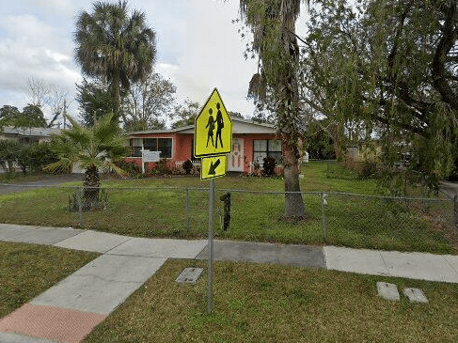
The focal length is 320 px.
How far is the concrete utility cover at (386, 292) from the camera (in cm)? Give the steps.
Endpoints: (377, 291), (398, 291)
True size: about 28.7 cm
Size in pixels = 398 - 377 = 21 px
Distance = focal length * true size / size in pixels = 320 * 28.7 / 21 = 437.3 cm
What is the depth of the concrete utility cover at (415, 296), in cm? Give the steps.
Endpoints: (404, 295), (426, 296)
True size: about 29.0 cm
Size in pixels = sqrt((426 - 404)^2 + (296 - 295)^2) = 22 px
Distance = focal length * true size / size in pixels = 320 * 29.0 / 22 = 421.8 cm
